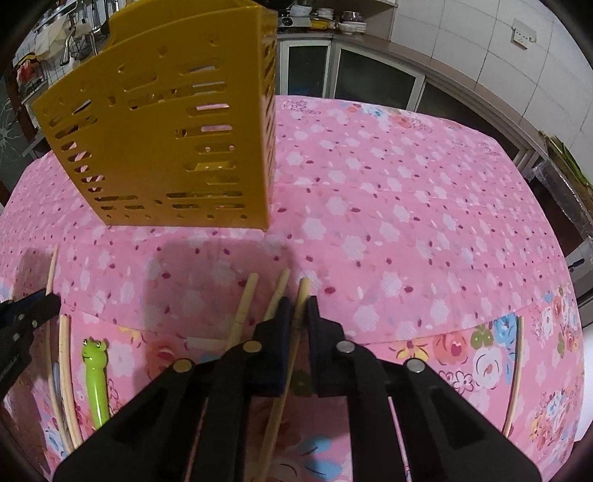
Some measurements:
Question: Looking at this photo, what's the depth of point (431,139) in centimetres? No need to be exact.
Answer: 24 centimetres

Question: How far into the scene is point (243,298), counting from the camera in centimetres? No need to be exact.
Answer: 12 centimetres

Question: What's the range from the camera to point (397,187) in centimetres? No need to be exact.
Answer: 18 centimetres

Question: What's the depth to point (182,145) in centimetres? No need to be exact.
Answer: 9 centimetres

Question: Judging from the image, how far is point (103,248) from point (206,374) in centimetres? No need to be exact.
Answer: 15 centimetres

Question: does point (103,248) sit closer to the lens than point (206,374) does
Reply YES or NO.
Answer: NO

Question: Now find how far point (469,339) is from point (431,139). In centimetres, please. No need to be exact.
Answer: 24 centimetres

Question: Tell me the distance from the camera to point (469,339). In centimetres, please. No need to be exact.
Answer: 11 centimetres

